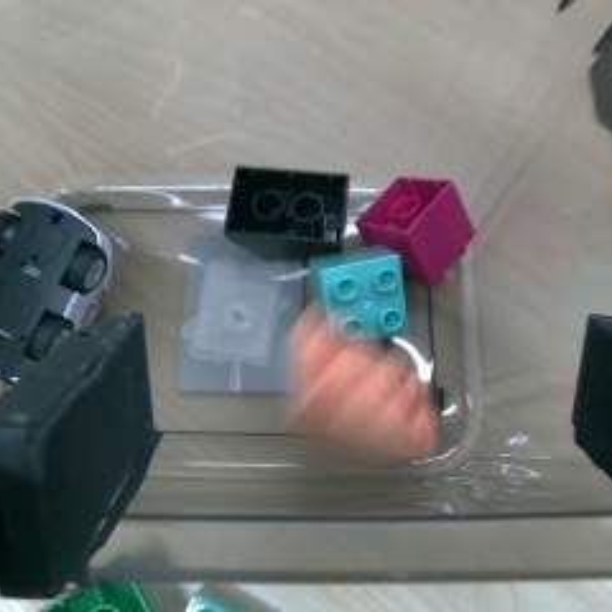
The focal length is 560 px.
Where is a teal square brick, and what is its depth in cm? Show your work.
Pixel: (355, 276)
Edge pixels: (353, 249), (362, 336)
Apparent span = sqrt((362 - 353)**2 + (336 - 249)**2) = 87 px
Actual span ~ 3.6 cm
Depth = focal length * actual span / apparent span = 560 * 3.6 / 87 = 23.2 cm
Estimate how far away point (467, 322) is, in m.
0.240
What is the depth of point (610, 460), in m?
0.086
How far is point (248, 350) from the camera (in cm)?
23.2
